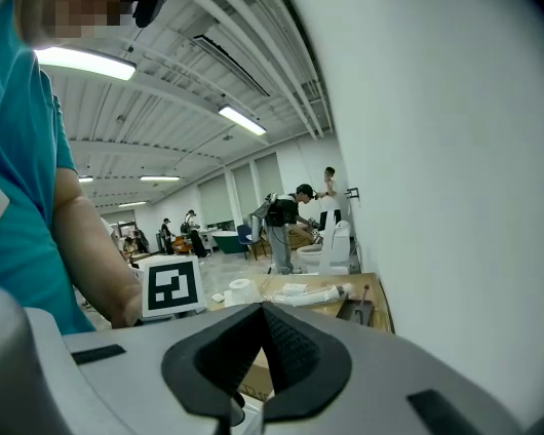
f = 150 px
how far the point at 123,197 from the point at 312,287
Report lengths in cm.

Close to 647.8 cm.

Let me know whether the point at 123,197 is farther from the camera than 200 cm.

yes

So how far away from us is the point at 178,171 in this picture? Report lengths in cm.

It's roughly 425.6 cm from the lens.

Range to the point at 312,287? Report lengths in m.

I'd estimate 0.696 m.

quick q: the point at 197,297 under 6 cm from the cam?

no

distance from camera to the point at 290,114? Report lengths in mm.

The camera is 2861 mm from the point at 290,114.

